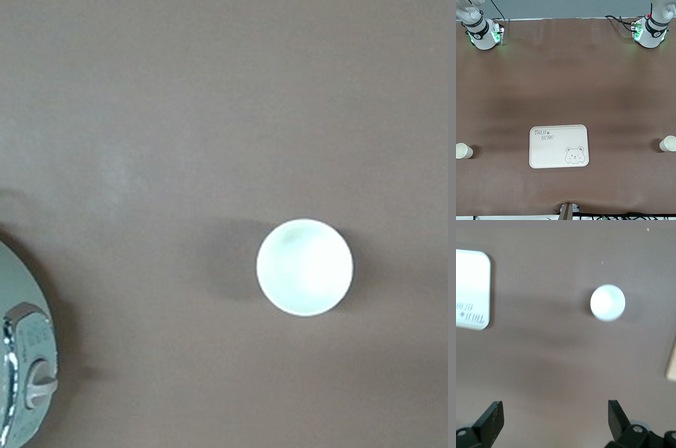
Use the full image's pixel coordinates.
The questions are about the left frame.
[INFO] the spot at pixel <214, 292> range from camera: 58.6 cm
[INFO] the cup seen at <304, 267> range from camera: 51.0 cm
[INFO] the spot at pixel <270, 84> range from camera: 58.0 cm
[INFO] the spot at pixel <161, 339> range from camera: 59.0 cm
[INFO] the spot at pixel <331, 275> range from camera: 50.3 cm
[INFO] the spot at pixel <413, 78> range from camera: 56.8 cm
